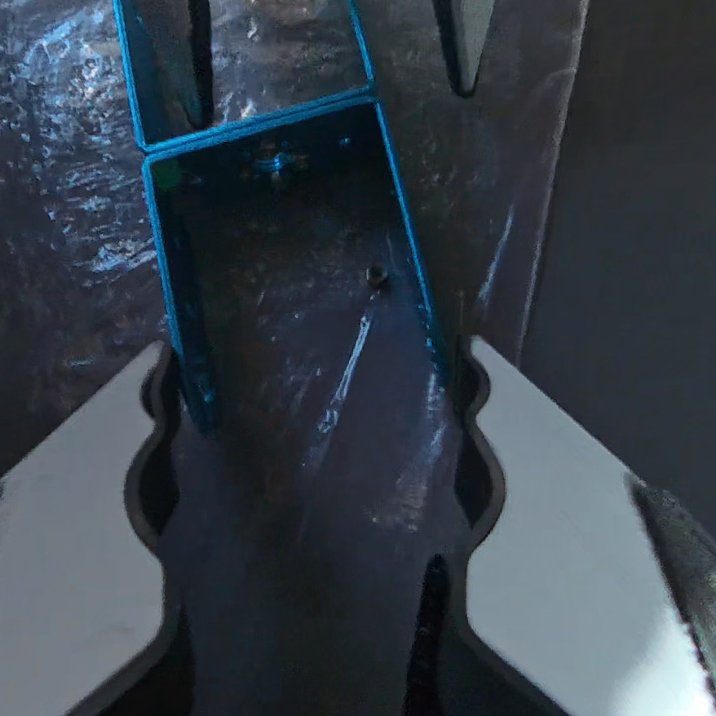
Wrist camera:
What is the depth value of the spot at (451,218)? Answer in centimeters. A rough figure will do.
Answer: I'd estimate 17 cm.
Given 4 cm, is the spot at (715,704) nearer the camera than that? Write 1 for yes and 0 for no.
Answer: 0
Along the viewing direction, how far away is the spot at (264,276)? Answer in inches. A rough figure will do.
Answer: 7 in, roughly.
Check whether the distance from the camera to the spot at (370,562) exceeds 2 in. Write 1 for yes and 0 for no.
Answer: 1
